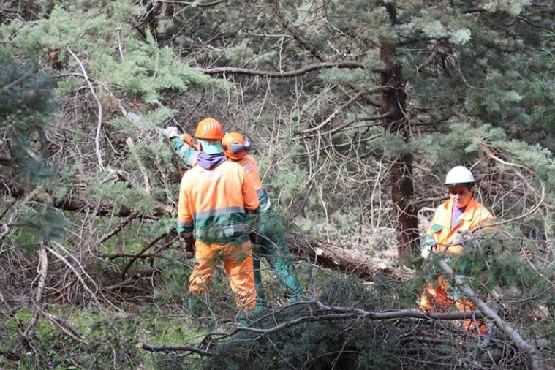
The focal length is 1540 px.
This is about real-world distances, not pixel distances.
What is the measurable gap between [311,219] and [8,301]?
1018 cm

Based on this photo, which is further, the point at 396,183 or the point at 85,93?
the point at 396,183

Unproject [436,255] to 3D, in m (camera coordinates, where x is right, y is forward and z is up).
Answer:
(1.06, 10.28, -0.47)

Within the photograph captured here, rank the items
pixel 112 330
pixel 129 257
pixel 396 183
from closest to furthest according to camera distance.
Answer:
pixel 112 330 < pixel 129 257 < pixel 396 183

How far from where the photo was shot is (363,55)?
2134 cm

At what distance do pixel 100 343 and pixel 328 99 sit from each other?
10218 millimetres

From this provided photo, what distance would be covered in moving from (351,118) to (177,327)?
10683 millimetres

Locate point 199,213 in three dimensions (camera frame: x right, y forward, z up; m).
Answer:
(-0.71, 14.01, -0.26)

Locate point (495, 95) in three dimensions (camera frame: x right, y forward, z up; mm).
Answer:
(2704, 19173, 1112)

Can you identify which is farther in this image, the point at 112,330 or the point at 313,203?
the point at 313,203

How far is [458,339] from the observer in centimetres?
983

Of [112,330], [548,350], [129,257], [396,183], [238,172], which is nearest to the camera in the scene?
[548,350]

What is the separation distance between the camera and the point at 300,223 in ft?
72.1

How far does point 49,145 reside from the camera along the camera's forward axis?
1530 centimetres

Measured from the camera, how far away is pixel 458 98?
2077 cm

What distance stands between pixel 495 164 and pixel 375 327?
9817 mm

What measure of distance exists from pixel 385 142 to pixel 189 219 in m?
6.32

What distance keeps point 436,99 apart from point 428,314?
39.0ft

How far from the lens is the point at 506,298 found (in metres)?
10.2

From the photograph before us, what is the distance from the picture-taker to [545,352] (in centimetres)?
919

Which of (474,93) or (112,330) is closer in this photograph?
(112,330)

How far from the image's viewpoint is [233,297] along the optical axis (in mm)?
11351

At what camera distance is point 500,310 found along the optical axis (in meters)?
9.97
